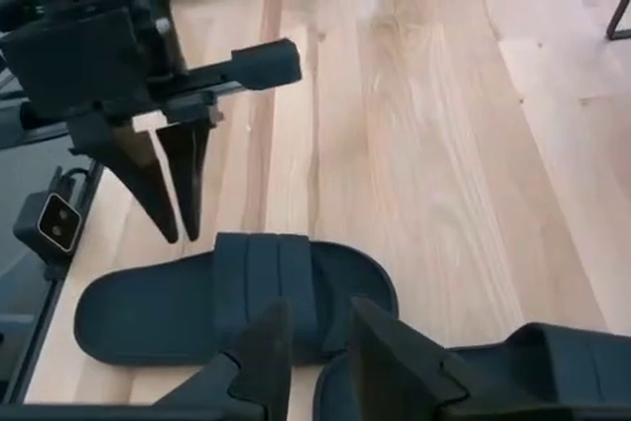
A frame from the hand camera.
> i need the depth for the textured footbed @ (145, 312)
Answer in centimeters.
32.0
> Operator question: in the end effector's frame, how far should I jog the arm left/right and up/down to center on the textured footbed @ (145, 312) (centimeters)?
10.8 to the left / 10.5 down
